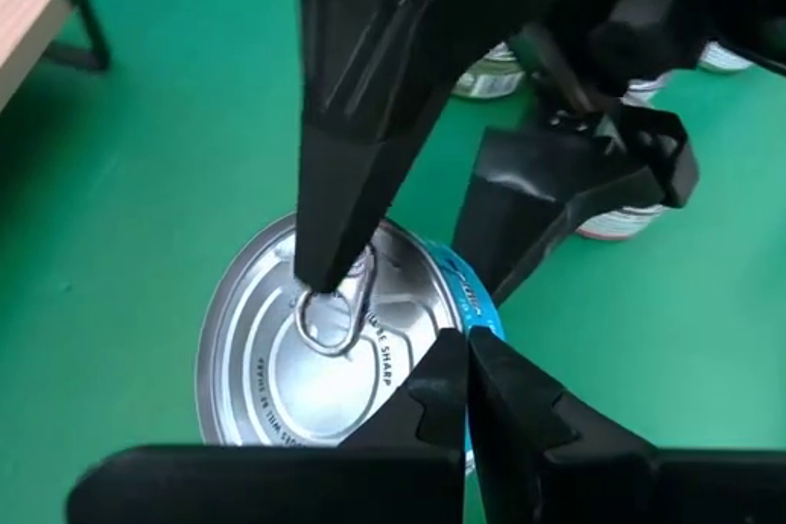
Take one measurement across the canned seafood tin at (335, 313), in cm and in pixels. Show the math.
Actual span ≈ 7.8 cm
Endpoints: (198, 403), (441, 245)
Span in the image = sqrt((441 - 198)^2 + (403 - 245)^2) = 290 px
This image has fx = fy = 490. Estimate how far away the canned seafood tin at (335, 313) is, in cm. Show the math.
Depth = focal length * actual span / span in the image = 490 * 7.8 / 290 = 13.2 cm
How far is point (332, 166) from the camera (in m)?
0.10
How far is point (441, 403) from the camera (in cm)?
7.0
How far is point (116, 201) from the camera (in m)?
0.21
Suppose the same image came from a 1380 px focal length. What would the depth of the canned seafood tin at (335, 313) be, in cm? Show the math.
Depth = focal length * actual span / span in the image = 1380 * 7.8 / 290 = 37.1 cm
